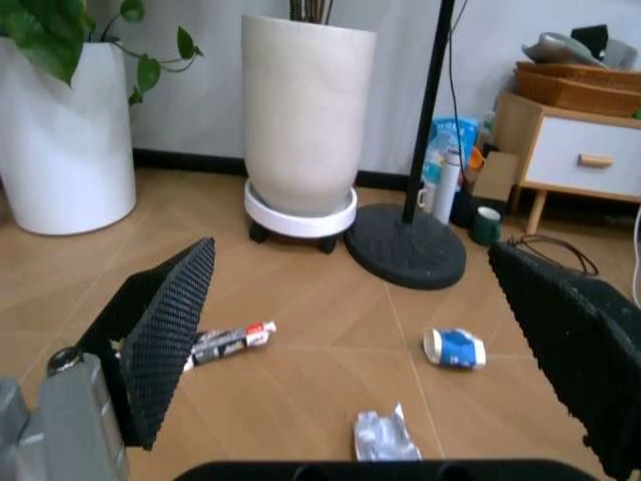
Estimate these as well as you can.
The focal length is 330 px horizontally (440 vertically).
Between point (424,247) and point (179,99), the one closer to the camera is point (424,247).
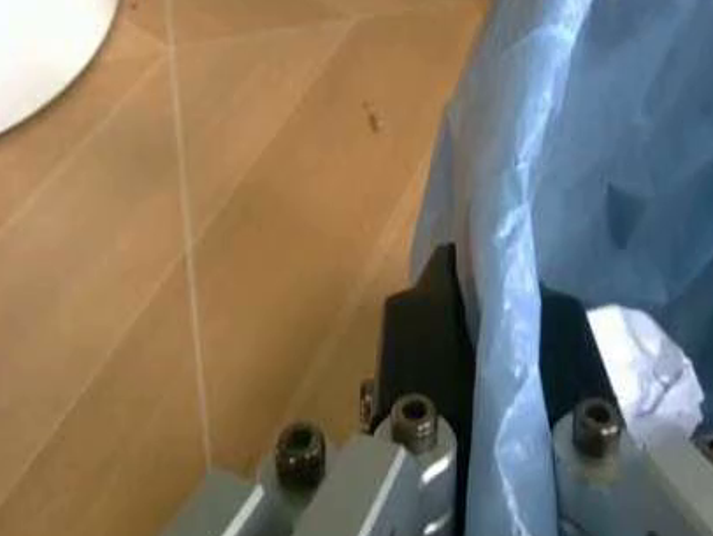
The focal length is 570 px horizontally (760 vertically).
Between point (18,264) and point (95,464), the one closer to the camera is point (95,464).
